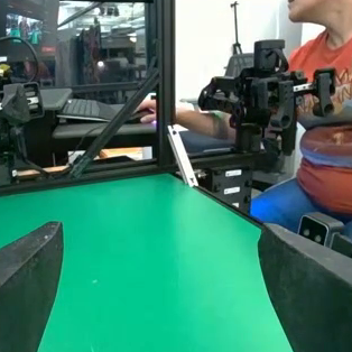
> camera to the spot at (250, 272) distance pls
approx. 0.46 meters
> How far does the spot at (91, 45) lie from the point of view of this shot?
approx. 3.31 meters
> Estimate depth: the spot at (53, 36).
approx. 1.36 meters
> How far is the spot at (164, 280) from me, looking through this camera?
approx. 0.43 meters
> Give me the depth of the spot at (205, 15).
approx. 3.42 meters
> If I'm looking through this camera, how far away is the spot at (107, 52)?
approx. 3.38 meters
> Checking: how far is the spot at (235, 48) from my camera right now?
approx. 3.55 meters
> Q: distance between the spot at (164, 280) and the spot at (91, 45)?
approx. 3.28 meters
